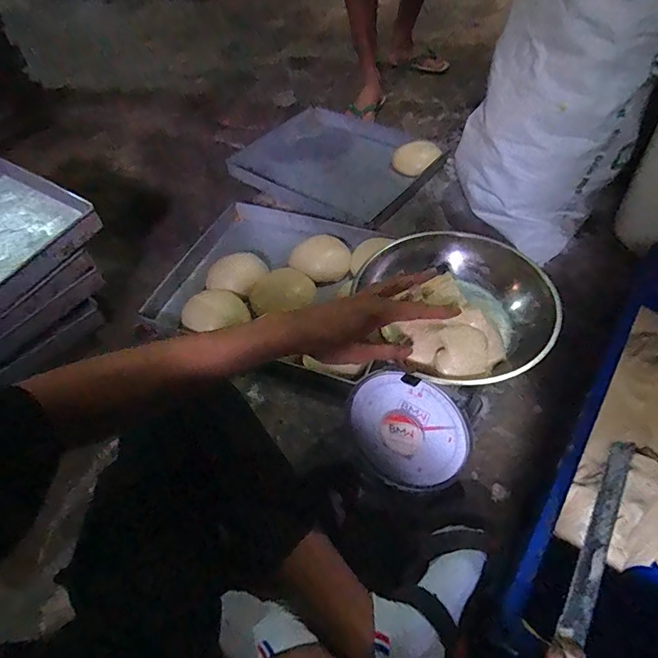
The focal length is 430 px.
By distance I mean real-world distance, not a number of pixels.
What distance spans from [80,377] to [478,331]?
1.312 ft

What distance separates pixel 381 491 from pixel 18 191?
2.973 feet

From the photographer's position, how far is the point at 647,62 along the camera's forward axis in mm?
714

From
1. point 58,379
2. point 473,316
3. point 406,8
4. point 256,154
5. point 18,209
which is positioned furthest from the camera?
point 406,8

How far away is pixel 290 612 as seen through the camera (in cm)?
51.0

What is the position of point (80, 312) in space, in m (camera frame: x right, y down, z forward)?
(-0.479, -0.031, 0.837)

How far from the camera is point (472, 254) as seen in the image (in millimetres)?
594

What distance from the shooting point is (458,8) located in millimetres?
1666

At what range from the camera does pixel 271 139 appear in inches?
50.60

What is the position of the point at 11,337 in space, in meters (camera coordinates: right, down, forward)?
(-0.567, 0.015, 0.773)

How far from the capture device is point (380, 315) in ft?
1.436

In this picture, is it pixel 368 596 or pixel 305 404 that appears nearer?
pixel 368 596

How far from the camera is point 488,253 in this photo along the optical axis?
0.587m

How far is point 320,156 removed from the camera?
126.7 cm

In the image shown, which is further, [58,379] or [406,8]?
[406,8]

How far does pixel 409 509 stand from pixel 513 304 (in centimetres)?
33.6

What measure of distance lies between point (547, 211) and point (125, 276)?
3.180 feet

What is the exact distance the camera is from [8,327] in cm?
76.5

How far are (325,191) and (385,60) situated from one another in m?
0.612

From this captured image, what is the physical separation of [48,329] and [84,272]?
124 millimetres

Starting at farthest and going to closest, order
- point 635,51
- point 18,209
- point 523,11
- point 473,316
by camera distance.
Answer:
point 18,209
point 523,11
point 635,51
point 473,316

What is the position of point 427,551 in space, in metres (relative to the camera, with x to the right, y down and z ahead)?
(0.133, 0.299, 0.583)

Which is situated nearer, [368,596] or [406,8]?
[368,596]
